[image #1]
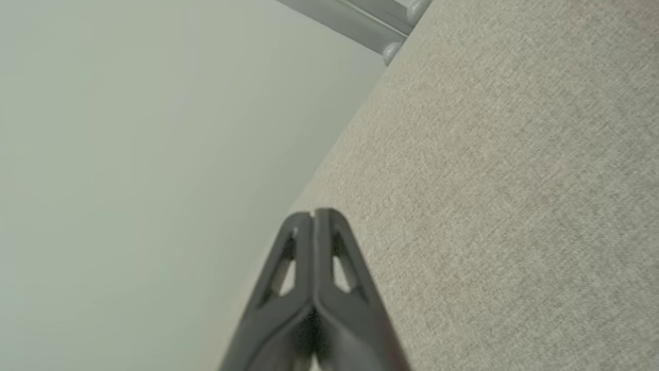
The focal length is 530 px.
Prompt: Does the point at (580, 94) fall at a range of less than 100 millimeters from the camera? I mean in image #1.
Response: no

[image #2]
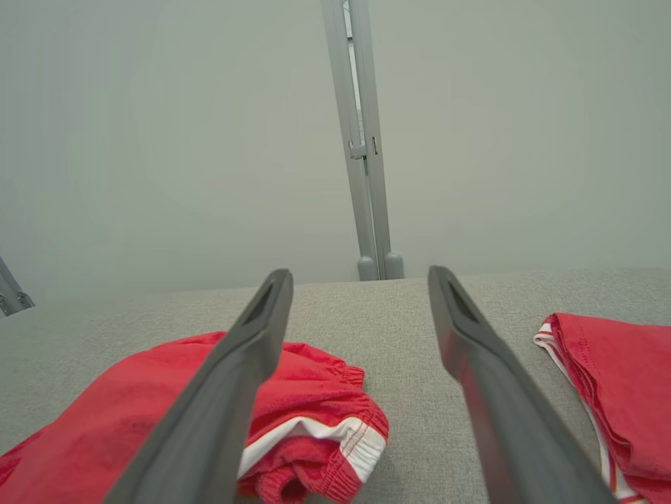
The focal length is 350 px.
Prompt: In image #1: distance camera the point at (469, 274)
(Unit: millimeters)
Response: It's 225 millimeters away.

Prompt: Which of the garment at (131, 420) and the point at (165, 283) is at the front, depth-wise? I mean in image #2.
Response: The garment at (131, 420) is nearer the lens.

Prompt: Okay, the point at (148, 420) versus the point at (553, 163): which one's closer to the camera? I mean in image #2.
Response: The point at (148, 420) is closer.

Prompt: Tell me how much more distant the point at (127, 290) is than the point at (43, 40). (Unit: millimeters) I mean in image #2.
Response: I'd say 216 millimeters.

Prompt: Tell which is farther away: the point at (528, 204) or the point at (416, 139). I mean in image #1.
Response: That's the point at (416, 139).

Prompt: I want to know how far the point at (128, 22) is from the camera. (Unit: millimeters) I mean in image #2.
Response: It's 609 millimeters away.

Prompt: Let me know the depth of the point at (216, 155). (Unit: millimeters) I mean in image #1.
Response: It's about 764 millimeters away.

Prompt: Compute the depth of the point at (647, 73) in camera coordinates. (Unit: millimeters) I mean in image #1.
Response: Roughly 188 millimeters from the viewpoint.

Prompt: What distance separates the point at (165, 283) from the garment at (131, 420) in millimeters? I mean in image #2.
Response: It comes to 682 millimeters.

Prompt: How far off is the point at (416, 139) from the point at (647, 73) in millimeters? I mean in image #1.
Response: Close to 132 millimeters.

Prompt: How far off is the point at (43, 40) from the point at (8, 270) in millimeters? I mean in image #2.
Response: Estimated: 583 millimeters.

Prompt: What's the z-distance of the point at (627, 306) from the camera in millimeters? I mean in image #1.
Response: I'd estimate 165 millimeters.

